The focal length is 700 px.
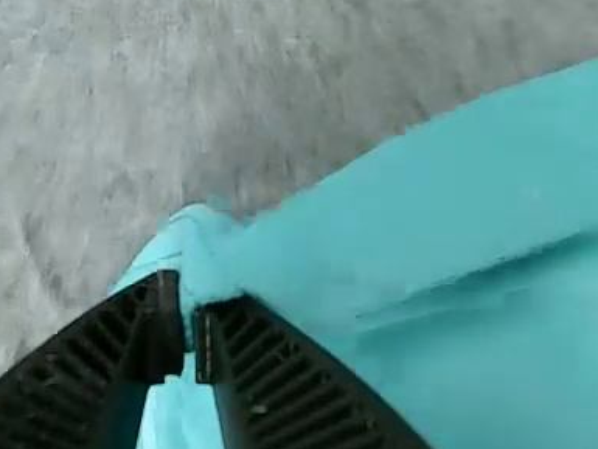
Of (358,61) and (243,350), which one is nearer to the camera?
(243,350)

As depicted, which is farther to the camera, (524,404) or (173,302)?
(524,404)

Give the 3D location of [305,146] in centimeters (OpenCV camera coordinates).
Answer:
(0.2, -2.0, 18.6)

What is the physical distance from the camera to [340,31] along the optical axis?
0.187 meters

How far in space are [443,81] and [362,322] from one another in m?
0.069

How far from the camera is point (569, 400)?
0.580 ft

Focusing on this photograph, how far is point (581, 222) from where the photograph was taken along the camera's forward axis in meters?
0.178

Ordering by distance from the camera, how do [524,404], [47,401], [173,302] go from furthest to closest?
1. [524,404]
2. [173,302]
3. [47,401]

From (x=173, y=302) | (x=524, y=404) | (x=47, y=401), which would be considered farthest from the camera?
(x=524, y=404)

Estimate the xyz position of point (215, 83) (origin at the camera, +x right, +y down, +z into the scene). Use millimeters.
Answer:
(-22, -37, 183)

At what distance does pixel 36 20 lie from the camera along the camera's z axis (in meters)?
0.177

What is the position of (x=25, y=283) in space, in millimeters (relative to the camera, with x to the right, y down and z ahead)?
(-71, 16, 178)

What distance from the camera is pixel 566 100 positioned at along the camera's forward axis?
0.582 ft

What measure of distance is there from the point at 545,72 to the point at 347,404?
13.0 cm

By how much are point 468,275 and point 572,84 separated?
5.3 cm

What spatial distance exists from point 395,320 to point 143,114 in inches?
3.21

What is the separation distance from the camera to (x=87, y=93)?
179 millimetres

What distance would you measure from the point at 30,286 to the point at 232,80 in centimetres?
7.5

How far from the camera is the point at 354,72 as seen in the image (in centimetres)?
18.8

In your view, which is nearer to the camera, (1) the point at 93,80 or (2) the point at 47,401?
(2) the point at 47,401

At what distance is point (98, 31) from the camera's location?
179 mm

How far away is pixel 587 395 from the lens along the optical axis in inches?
6.99
